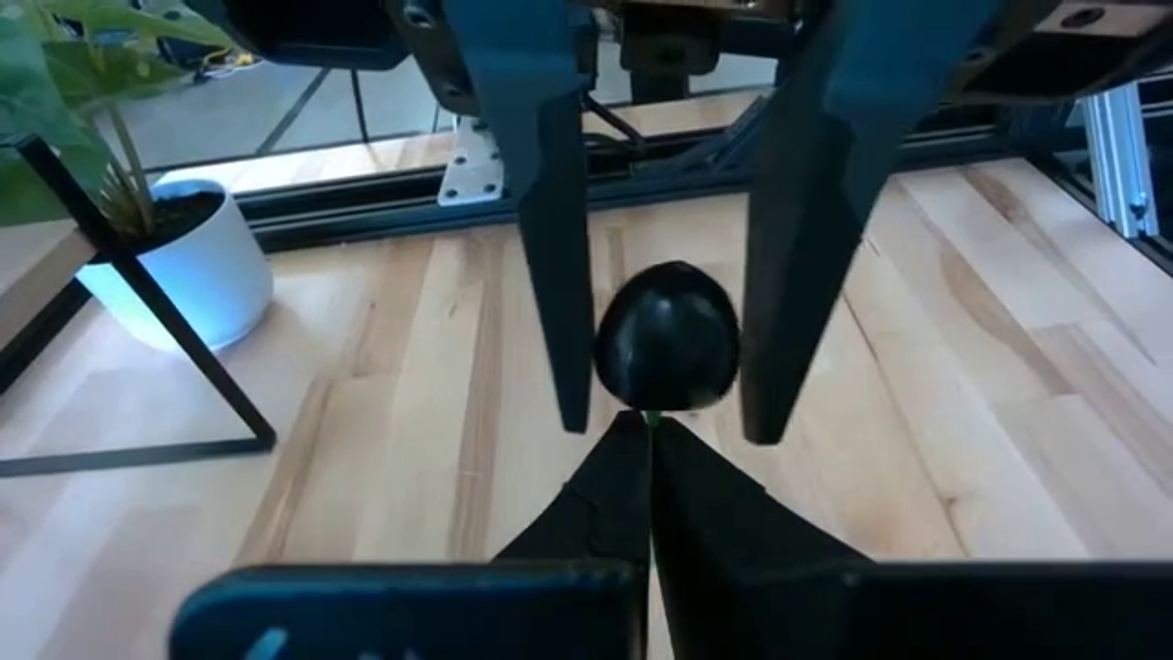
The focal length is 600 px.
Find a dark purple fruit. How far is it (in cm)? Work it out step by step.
Position in the image: (666, 340)
Opposite edges: (666, 263), (666, 409)
Apparent span = 409 − 263 = 146 px
Actual span ≈ 2.4 cm
Distance from the camera = focal length × actual span ÷ apparent span = 600 × 2.4 ÷ 146 = 9.9 cm
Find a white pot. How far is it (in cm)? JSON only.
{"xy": [209, 266], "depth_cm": 35.3}
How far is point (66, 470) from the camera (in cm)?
32.9
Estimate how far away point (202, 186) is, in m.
0.380
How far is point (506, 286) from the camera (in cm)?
40.0
